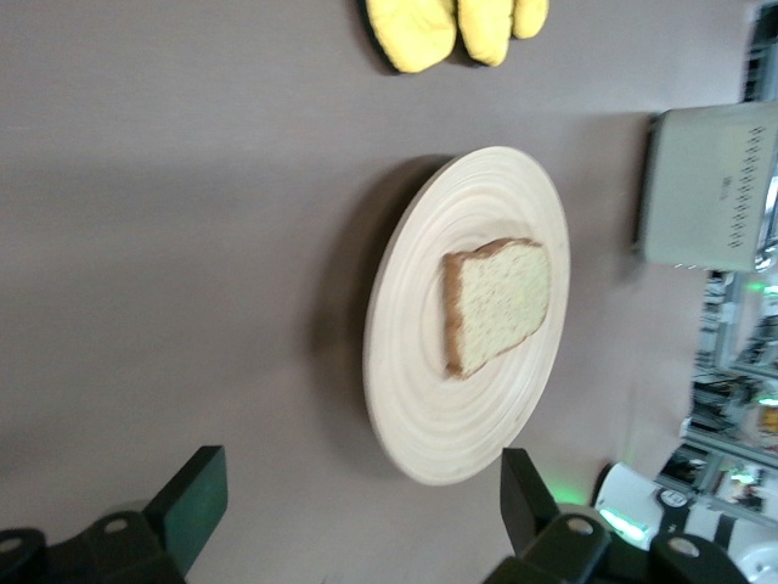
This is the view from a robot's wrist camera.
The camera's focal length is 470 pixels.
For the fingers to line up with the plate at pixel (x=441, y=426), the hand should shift 5.4 cm right.
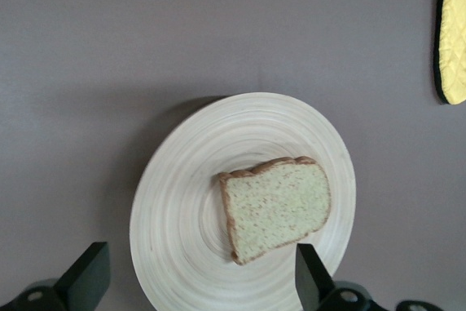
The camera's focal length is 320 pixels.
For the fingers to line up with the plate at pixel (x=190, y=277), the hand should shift 2.8 cm left.
